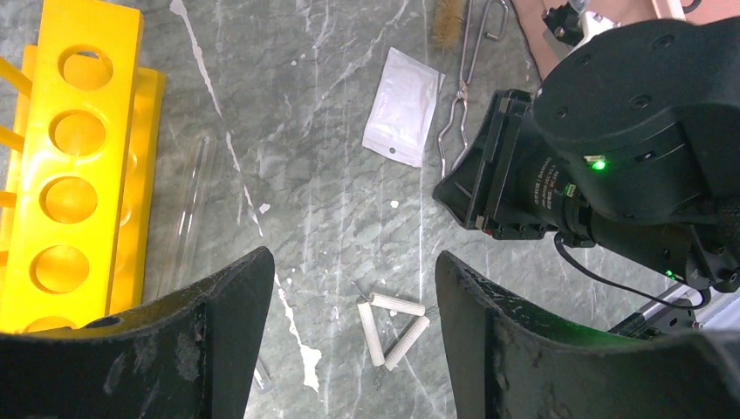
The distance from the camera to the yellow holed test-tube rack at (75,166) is 173 millimetres.
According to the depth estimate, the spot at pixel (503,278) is 378 millimetres from the camera.
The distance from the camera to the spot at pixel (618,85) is 133 millimetres.
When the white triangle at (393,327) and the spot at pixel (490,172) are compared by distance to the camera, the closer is the spot at pixel (490,172).
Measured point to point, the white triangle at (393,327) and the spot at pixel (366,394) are 59 millimetres apart.
